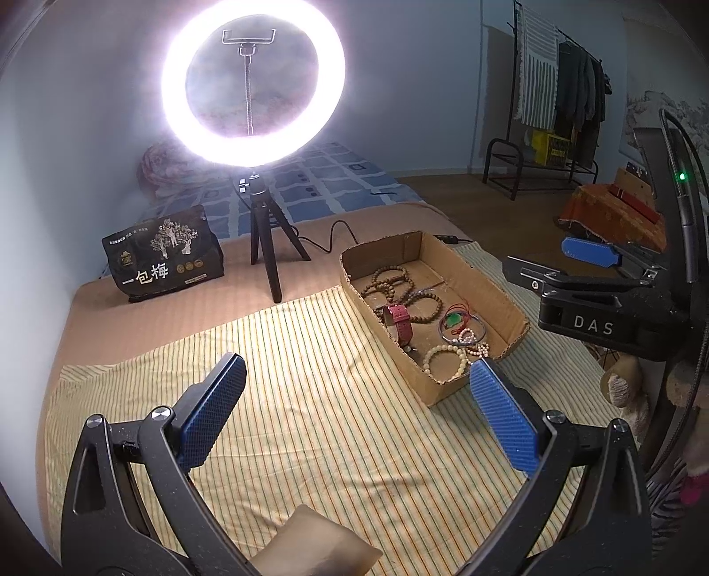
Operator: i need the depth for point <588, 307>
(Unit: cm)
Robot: 9.0
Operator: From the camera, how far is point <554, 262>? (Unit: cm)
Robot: 107.7
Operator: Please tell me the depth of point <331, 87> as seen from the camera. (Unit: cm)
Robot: 28.5
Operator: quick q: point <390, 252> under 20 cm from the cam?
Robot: no
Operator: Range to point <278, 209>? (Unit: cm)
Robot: 43.6
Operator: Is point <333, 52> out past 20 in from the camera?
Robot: no
